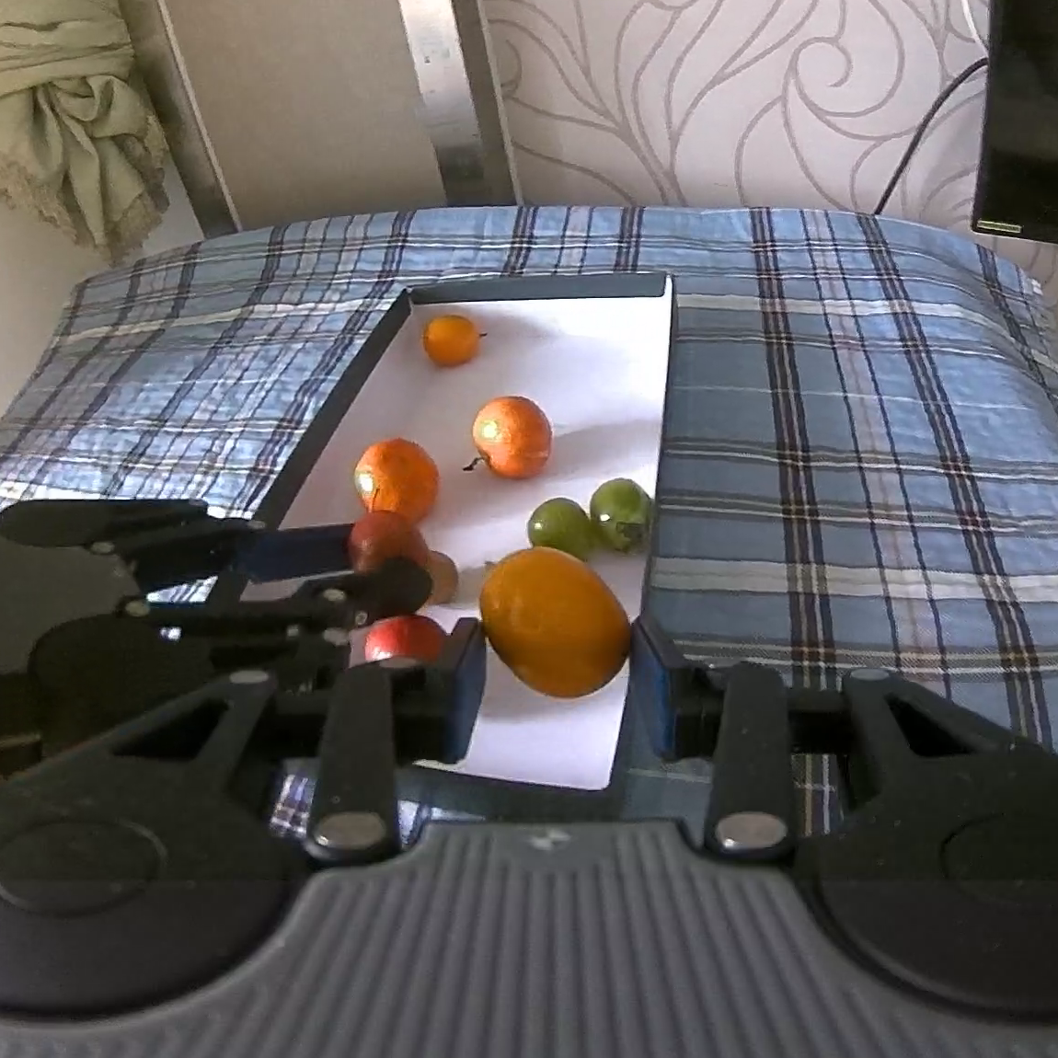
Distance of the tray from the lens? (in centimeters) 41.7
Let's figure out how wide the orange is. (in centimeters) 2.8
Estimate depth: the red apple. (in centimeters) 24.9
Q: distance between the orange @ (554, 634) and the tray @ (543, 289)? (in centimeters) 31.4
